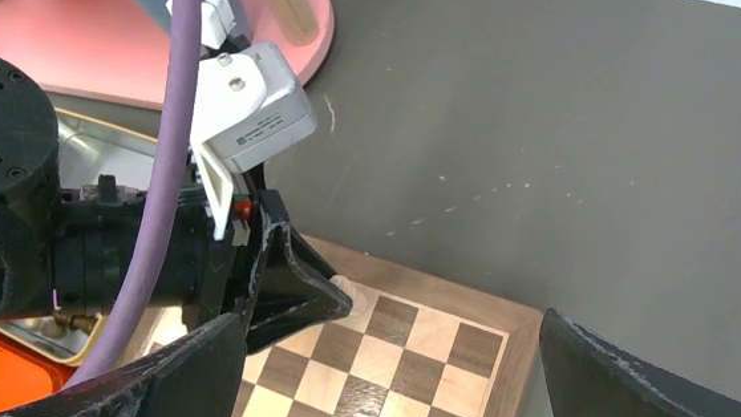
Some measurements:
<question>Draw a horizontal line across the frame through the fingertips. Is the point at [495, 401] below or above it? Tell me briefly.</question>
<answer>In the frame, the point at [495, 401] is below the fingertips.</answer>
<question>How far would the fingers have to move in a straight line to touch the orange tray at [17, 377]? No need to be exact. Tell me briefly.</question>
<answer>roughly 43cm</answer>
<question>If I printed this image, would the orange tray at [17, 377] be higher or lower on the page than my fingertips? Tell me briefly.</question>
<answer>The orange tray at [17, 377] is lower in the image.</answer>
